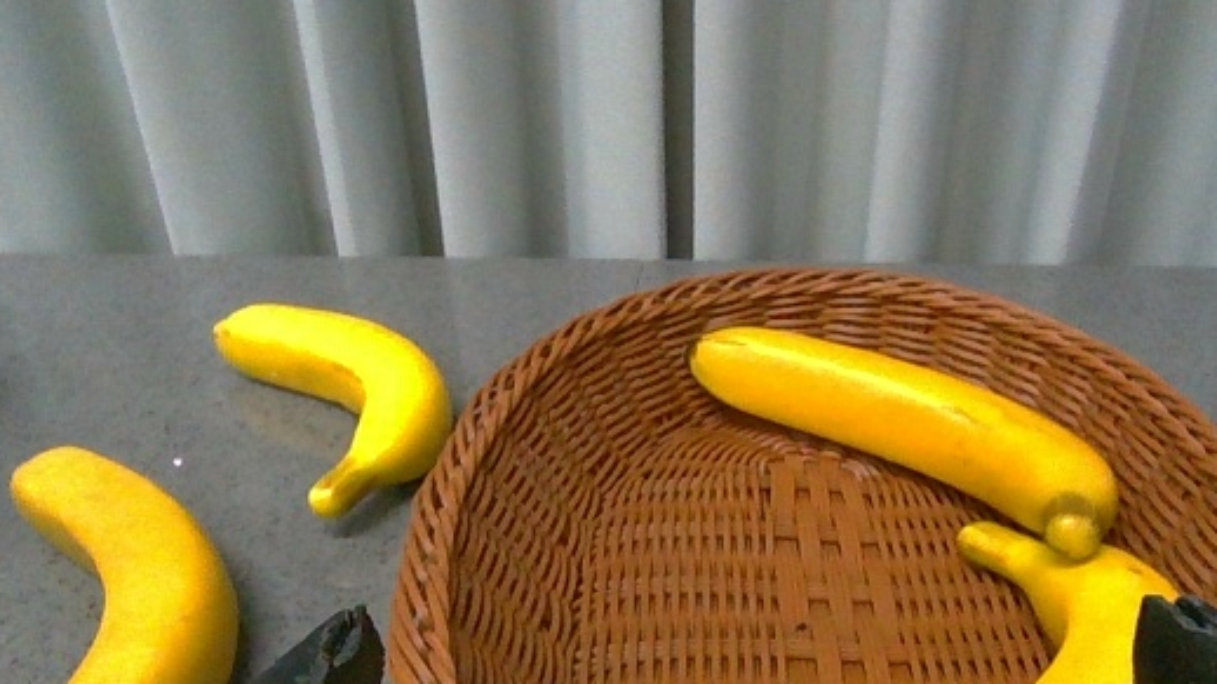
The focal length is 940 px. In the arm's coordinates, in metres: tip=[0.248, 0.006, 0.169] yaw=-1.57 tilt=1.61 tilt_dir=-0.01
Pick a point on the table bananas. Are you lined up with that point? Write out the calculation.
Table bananas: pixel (360, 377)
Spot straight below the gripper: below the image
Gap right in the image ≈ -0.141 m
Gap up in the image ≈ 0.297 m
Image right, in the arm's axes = (cos(yaw), sin(yaw)) = (cos(-1.57), sin(-1.57)) = (0.001, -1.000)
Image up, in the arm's axes = (-sin(yaw), cos(yaw)) = (1.000, 0.001)
Move = gap right * image right + gap up * image up = -0.141 * (0.001, -1.000) + 0.297 * (1.000, 0.001) = (0.297, 0.141) m
New position = tip + move = (0.248, 0.006) + (0.297, 0.141) = (0.545, 0.147) m
Length of the move = sqrt(0.297^2 + 0.141^2) = 0.329 m
Lined up (within 0.02 m)? 0.329 >= 0.02, so no
